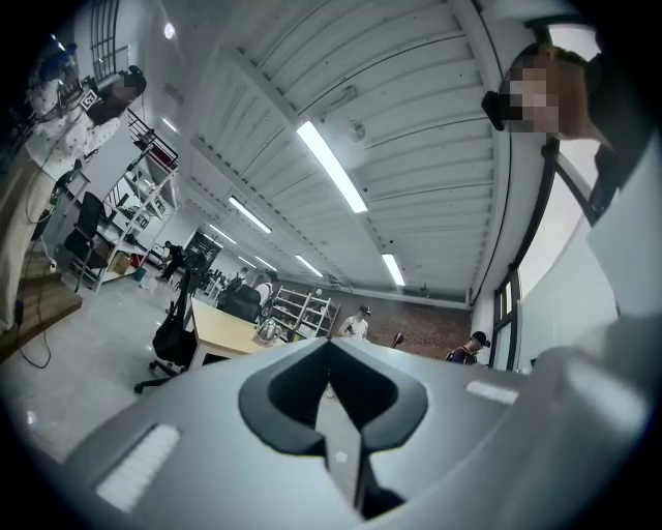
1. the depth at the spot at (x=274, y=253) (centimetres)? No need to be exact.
About 446 centimetres
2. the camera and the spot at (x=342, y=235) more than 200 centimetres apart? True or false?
True
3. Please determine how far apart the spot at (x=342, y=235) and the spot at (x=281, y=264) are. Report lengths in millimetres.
About 2838 millimetres
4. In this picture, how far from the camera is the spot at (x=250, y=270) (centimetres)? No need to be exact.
About 472 centimetres
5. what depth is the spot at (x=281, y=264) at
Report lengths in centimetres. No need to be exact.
About 484 centimetres
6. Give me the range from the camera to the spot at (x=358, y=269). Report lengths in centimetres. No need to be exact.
About 358 centimetres
